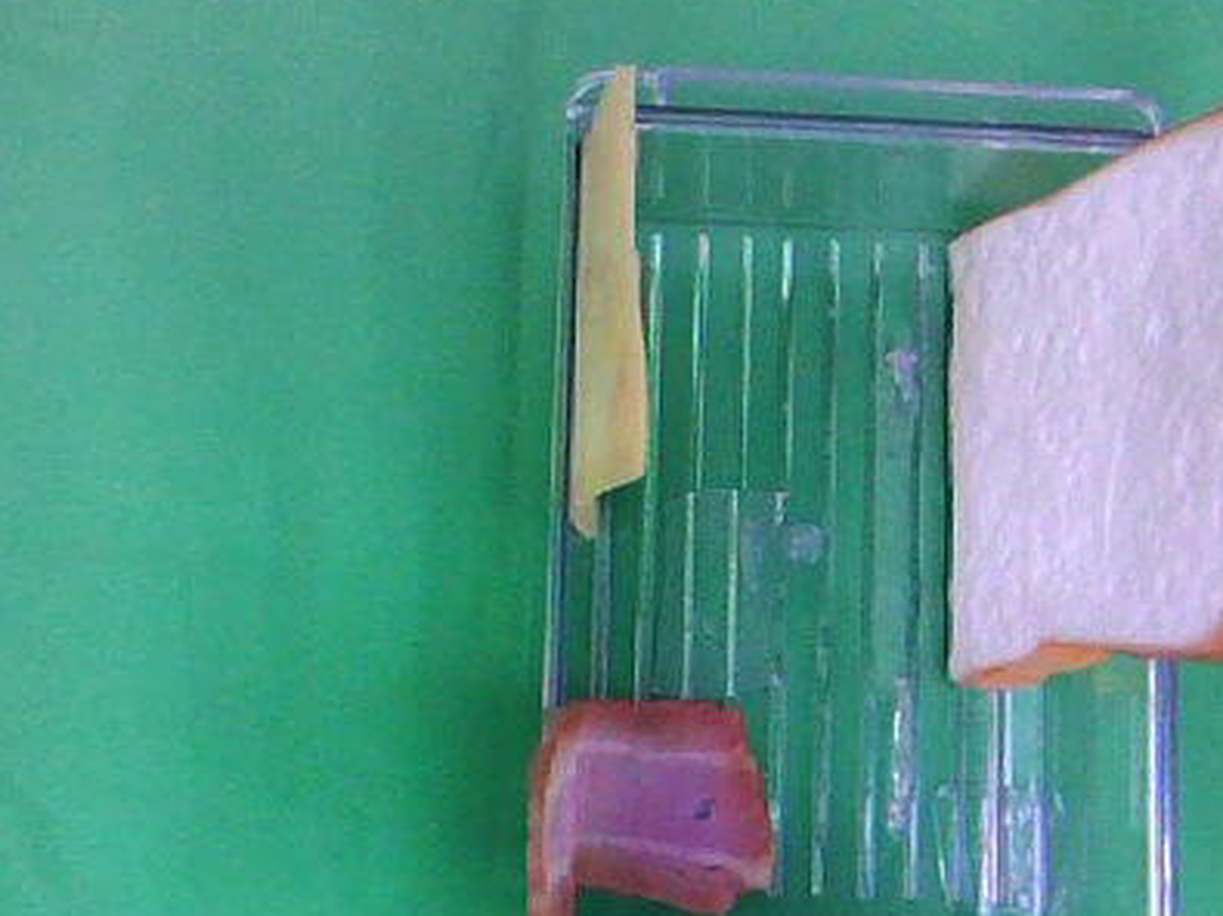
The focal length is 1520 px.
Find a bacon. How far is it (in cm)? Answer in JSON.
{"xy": [645, 787], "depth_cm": 36.6}
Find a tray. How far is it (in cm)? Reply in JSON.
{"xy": [970, 830], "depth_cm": 37.3}
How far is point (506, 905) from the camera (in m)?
0.367
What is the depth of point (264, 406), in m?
0.376
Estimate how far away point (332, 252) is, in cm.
38.0
